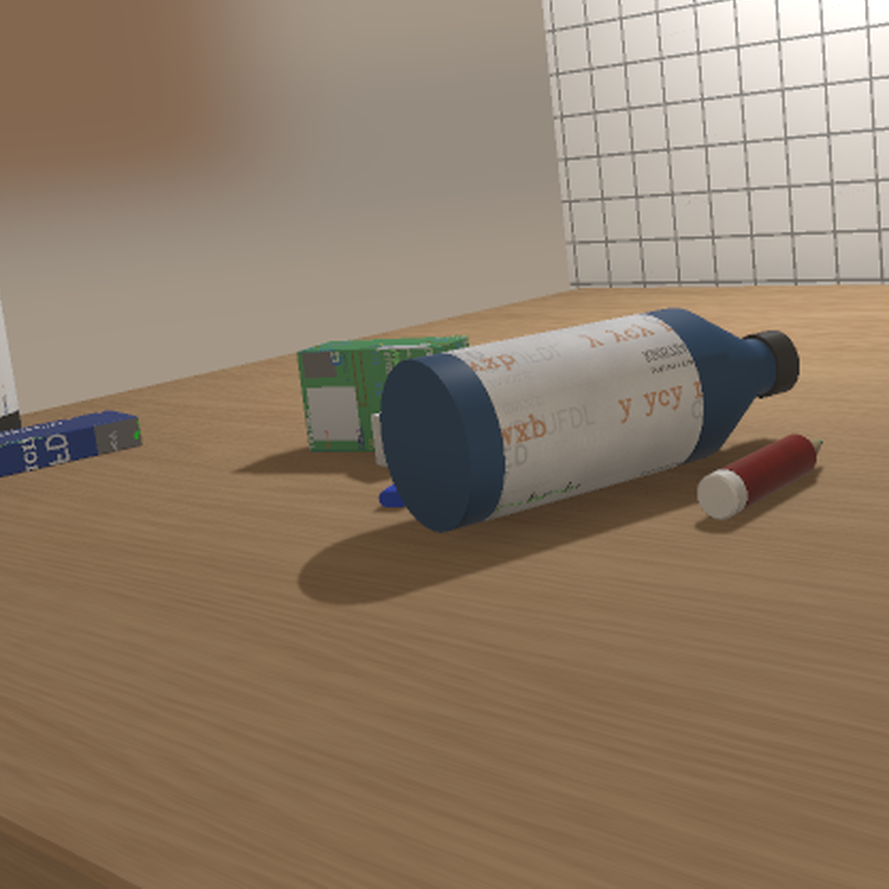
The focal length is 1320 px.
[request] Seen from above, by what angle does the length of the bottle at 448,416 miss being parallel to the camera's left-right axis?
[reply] ~31 degrees
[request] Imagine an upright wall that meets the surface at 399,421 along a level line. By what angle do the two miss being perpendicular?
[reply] ~90 degrees
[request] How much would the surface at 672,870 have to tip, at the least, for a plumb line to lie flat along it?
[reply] ~90 degrees
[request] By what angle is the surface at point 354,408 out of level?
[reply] ~90 degrees
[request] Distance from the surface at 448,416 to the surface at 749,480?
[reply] ~5 in
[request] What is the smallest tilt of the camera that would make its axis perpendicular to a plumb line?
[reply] ~12 degrees
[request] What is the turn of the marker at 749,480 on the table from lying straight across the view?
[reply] ~49 degrees
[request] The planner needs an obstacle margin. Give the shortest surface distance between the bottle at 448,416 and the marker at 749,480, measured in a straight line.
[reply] ~1 in
